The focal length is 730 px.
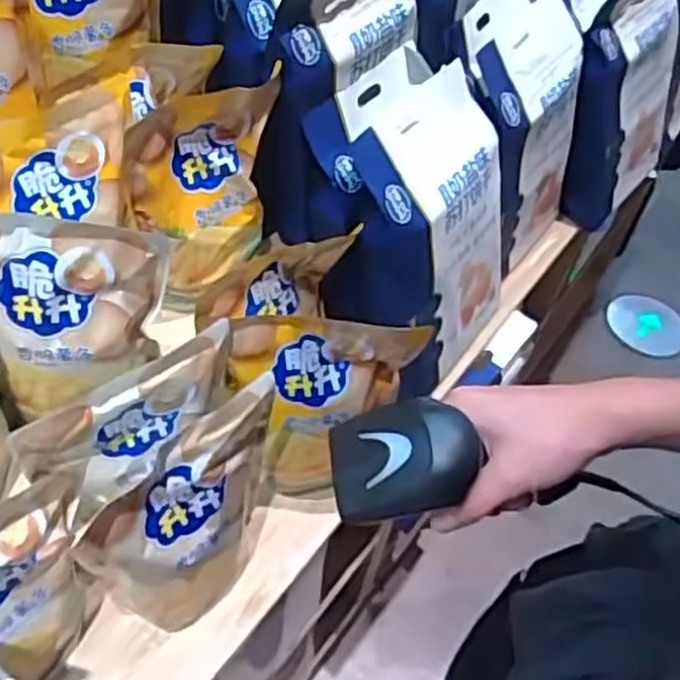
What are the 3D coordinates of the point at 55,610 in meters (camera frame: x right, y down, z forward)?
(-0.248, 0.225, 0.662)

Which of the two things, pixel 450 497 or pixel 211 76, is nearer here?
pixel 450 497

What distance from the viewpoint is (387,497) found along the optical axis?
509 mm

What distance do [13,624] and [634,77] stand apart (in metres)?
0.99

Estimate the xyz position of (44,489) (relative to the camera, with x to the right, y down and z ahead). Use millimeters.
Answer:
(-240, 117, 599)

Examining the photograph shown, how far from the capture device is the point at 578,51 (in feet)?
3.10

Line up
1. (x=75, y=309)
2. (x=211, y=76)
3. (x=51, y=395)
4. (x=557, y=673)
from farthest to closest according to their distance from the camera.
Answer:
(x=211, y=76) → (x=51, y=395) → (x=75, y=309) → (x=557, y=673)

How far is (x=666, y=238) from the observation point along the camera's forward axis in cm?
223.7

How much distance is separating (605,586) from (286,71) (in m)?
0.49

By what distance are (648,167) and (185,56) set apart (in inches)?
33.59

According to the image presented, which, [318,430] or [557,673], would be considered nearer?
[557,673]

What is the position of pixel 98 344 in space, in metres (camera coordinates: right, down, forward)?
(-0.207, 0.003, 0.619)

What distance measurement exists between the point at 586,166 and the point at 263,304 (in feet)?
1.91

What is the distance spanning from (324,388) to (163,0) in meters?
0.42

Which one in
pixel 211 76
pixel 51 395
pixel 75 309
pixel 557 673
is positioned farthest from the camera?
pixel 211 76

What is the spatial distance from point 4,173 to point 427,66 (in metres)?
0.48

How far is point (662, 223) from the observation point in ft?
7.27

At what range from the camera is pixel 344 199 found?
2.516 feet

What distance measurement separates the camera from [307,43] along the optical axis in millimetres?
674

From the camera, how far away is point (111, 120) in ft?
2.12

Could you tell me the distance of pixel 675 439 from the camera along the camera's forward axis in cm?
51.0

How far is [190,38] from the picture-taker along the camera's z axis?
0.71 m
